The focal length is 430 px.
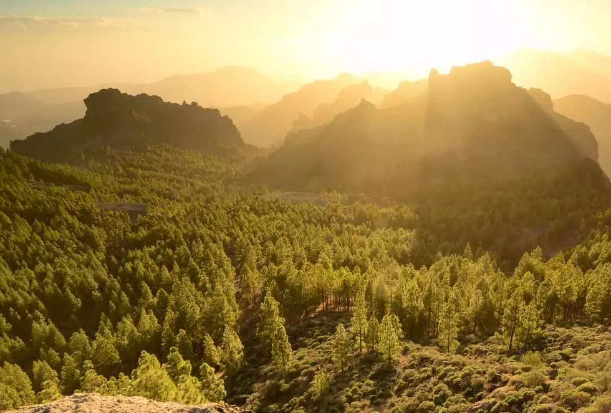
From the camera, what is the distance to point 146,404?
1470 centimetres

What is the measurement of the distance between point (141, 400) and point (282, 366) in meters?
59.1

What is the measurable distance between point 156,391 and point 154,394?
0.85 ft

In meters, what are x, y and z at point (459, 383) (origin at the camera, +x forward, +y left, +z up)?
(53.24, -20.69, -23.73)

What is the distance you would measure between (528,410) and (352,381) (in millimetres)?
28694

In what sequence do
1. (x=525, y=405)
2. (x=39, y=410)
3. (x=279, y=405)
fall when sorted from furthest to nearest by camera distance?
(x=279, y=405) → (x=525, y=405) → (x=39, y=410)

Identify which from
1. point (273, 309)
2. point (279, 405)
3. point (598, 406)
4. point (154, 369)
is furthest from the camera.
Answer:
point (273, 309)

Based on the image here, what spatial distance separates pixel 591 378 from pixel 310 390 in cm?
3834

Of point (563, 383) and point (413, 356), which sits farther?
point (413, 356)

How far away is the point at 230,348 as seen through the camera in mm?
74997

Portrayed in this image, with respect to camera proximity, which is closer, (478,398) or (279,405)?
(478,398)

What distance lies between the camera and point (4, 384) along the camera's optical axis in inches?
2554

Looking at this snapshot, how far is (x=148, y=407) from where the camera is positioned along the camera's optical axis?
1420 centimetres

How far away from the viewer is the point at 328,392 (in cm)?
6325

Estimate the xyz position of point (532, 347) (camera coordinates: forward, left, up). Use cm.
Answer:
(6204, -3601, -2239)

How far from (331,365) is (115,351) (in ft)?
119

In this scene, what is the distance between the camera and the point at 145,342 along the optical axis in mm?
82480

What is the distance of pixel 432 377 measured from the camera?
57.1 metres

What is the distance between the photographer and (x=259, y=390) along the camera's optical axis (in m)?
67.6

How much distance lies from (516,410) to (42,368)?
224 feet

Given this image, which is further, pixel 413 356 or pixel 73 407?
pixel 413 356

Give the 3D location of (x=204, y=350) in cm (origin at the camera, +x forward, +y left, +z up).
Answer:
(8063, 1771, -2675)

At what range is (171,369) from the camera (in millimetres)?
64539
